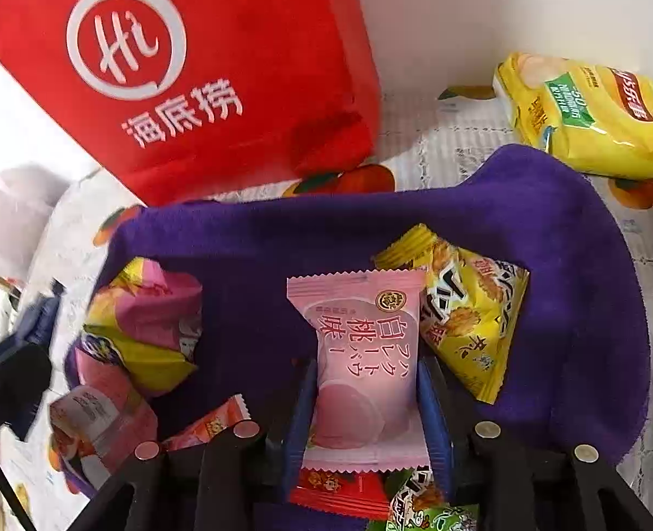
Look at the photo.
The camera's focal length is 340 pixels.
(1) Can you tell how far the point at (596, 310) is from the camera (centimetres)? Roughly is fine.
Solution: Around 12 cm.
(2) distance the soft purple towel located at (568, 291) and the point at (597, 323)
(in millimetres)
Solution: Around 23 mm.
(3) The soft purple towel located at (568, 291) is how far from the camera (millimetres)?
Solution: Around 131 mm.
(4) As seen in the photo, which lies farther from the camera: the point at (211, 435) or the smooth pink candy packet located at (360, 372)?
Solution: The point at (211, 435).
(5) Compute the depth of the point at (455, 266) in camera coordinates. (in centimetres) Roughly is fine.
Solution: Around 13 cm.
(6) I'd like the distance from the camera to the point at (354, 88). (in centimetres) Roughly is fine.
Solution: Around 17 cm.
